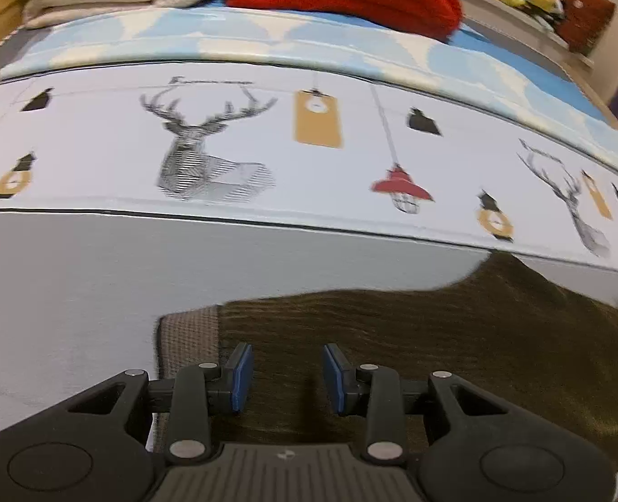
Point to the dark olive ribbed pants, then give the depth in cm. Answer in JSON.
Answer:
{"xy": [454, 329], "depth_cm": 26.7}

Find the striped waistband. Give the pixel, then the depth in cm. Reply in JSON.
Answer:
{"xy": [187, 343], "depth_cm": 19.6}

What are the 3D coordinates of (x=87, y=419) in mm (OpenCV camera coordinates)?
(-50, 38, 58)

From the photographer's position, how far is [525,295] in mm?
305

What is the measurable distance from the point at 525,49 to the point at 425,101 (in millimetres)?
1035

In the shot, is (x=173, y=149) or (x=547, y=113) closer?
(x=173, y=149)

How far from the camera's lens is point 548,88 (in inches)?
31.07

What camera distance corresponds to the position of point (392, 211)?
0.362 meters

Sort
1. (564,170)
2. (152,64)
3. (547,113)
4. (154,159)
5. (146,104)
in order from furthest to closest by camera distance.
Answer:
(547,113)
(564,170)
(152,64)
(146,104)
(154,159)

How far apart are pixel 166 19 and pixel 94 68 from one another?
0.215 metres

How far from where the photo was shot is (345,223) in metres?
0.341

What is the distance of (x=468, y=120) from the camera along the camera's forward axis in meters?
0.516

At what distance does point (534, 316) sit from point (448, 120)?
34.8 centimetres

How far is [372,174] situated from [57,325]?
1.203 feet

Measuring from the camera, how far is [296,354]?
0.214m

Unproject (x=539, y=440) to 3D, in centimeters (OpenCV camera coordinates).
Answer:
(5.3, 4.1, 5.4)

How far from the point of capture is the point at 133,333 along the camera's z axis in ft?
0.796

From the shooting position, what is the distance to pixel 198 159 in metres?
0.353

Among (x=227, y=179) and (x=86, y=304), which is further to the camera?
(x=227, y=179)

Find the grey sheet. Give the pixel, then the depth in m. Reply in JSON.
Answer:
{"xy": [48, 294], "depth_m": 0.240}
